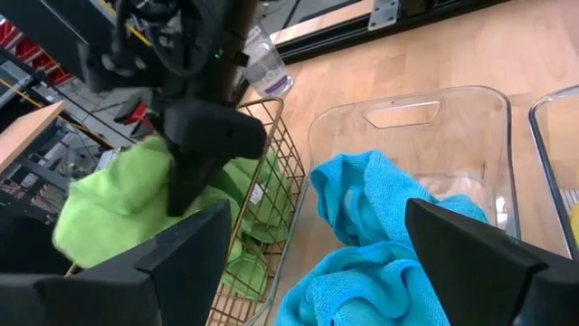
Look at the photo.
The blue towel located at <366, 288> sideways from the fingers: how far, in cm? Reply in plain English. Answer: Compared with the fingertips, the blue towel located at <366, 288> sits off to the side by 4.3 cm to the right.
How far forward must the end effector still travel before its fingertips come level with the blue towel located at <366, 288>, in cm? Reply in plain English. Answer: Along the tool axis, the blue towel located at <366, 288> sits beyond the tool tip by 6.9 cm.
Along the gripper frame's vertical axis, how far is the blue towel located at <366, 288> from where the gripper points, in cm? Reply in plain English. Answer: The TCP, moving up or down in gripper coordinates to center on the blue towel located at <366, 288>, needs to go 9.8 cm down.
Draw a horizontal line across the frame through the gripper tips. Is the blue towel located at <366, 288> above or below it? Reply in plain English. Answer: The blue towel located at <366, 288> appears below the gripper tips in the frame.
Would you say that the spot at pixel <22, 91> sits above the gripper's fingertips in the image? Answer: Yes.
